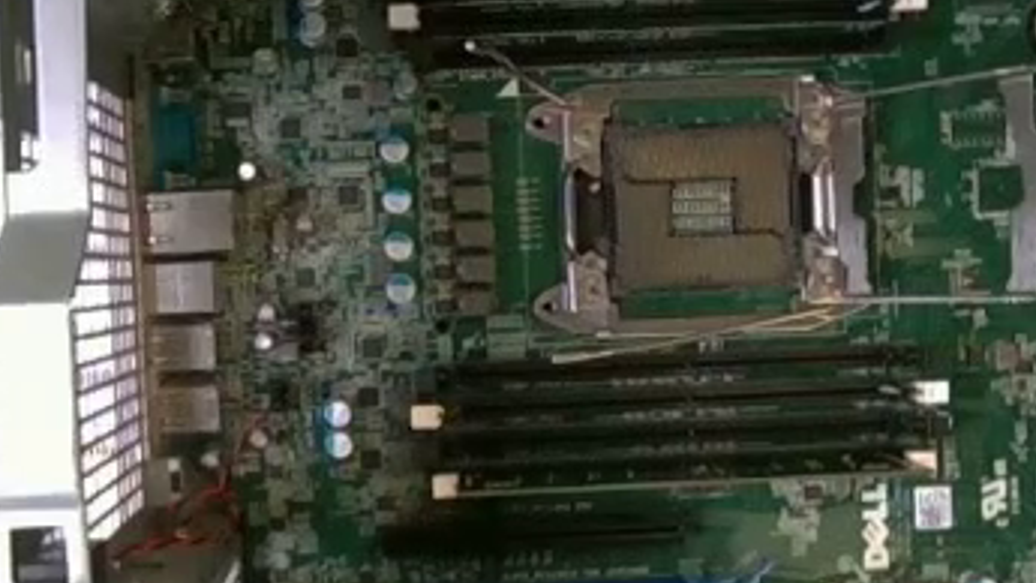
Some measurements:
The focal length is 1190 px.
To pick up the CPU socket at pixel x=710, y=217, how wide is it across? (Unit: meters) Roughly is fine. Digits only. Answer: 0.09
